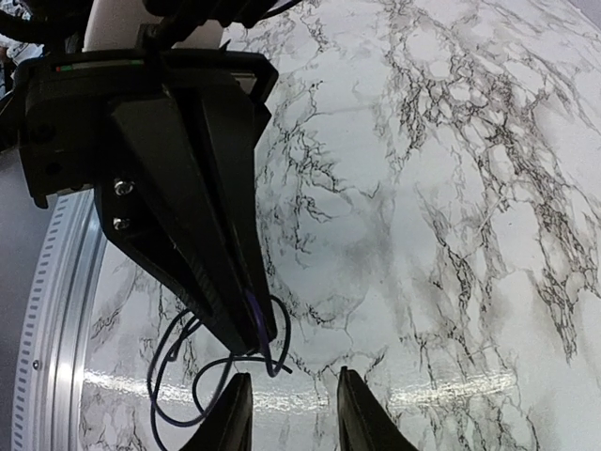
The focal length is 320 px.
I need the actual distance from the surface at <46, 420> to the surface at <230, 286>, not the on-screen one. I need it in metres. Around 0.310 metres
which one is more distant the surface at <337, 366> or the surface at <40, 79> The surface at <337, 366>
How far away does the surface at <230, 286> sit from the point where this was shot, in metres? Around 0.085 metres
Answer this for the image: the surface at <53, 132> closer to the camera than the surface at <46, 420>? Yep
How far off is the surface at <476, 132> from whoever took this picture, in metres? Around 0.248 metres
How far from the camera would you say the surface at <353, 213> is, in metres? Around 0.240 metres
